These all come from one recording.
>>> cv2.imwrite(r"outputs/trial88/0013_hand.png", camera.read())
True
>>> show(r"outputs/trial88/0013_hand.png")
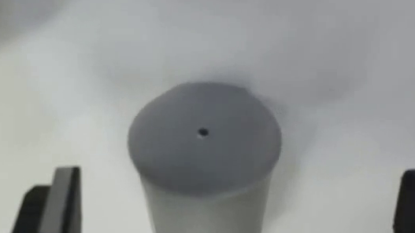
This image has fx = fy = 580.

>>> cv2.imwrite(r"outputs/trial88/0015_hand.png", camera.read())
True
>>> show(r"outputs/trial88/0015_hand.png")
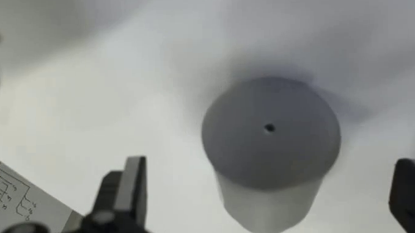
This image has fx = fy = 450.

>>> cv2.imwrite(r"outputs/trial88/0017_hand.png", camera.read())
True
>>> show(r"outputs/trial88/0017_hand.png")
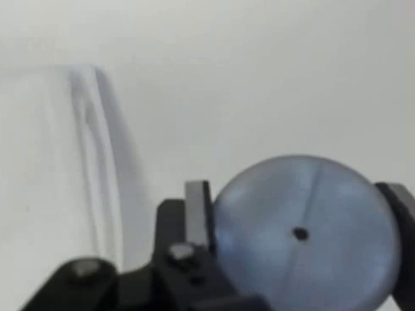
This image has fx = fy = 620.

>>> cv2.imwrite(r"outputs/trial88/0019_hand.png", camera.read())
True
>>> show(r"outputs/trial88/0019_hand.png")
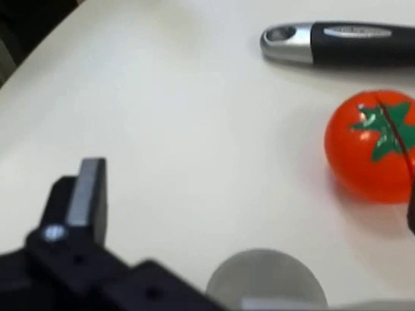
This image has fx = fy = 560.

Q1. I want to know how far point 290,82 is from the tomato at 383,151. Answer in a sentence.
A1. The segment joining point 290,82 and the tomato at 383,151 has a length of 9 cm.

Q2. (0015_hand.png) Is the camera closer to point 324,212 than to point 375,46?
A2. No.

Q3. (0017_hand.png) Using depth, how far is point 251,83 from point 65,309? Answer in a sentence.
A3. In the real scene, point 251,83 and point 65,309 are separated by 19 cm, point to point.

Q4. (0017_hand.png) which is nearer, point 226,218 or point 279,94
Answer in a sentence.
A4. Of the two, point 226,218 and point 279,94, the one nearest the camera is point 226,218.

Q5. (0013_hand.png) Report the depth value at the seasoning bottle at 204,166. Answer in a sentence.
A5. Seen from the camera, the seasoning bottle at 204,166 lies at a depth of 17 cm.

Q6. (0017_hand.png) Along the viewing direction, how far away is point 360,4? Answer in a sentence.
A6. The camera's distance to point 360,4 comes out to 28 cm.

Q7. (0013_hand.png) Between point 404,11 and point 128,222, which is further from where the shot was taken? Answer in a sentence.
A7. Of point 128,222 and point 404,11, the more remote from the camera is point 128,222.

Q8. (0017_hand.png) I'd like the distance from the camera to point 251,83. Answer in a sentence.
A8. In camera coordinates, point 251,83 has a depth of 29 cm.

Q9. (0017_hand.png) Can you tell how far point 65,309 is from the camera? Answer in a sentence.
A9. The camera's distance to point 65,309 comes out to 11 cm.

